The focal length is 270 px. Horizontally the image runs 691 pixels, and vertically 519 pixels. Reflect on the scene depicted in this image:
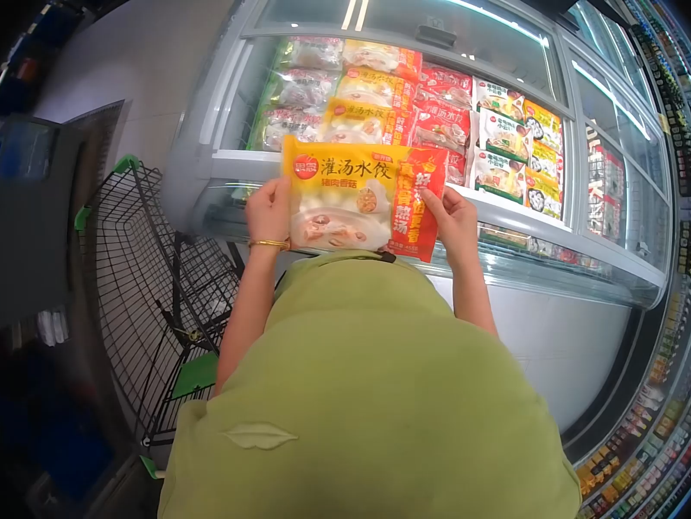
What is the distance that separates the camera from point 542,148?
78.4 centimetres

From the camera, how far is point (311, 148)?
348mm

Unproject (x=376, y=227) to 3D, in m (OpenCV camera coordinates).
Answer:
(0.046, -0.047, 0.391)

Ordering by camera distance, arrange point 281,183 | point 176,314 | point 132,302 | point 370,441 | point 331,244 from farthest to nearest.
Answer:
point 176,314 → point 132,302 → point 331,244 → point 281,183 → point 370,441

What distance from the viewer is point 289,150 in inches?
13.87

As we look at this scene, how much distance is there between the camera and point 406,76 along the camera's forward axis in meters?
0.66

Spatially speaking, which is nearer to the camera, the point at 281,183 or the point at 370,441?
the point at 370,441

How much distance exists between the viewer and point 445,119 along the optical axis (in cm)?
76.1

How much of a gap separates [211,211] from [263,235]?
308 millimetres

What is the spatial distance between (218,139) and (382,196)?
0.32 metres

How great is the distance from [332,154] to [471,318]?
30.3 cm

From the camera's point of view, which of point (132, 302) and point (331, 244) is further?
point (132, 302)

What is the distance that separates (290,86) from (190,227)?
0.52m

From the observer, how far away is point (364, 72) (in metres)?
0.66

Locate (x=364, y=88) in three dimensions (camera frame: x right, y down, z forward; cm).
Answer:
(5.0, -50.9, 66.8)

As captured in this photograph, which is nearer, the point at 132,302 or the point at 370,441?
the point at 370,441

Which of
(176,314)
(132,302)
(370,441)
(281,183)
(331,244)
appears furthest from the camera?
(176,314)

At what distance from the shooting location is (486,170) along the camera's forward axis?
28.65 inches

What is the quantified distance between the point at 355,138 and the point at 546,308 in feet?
5.33

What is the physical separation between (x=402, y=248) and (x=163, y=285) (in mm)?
951

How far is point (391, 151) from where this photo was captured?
1.130 ft

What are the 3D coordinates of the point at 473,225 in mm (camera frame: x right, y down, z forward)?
(176, -47, 334)

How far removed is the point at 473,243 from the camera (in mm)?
333
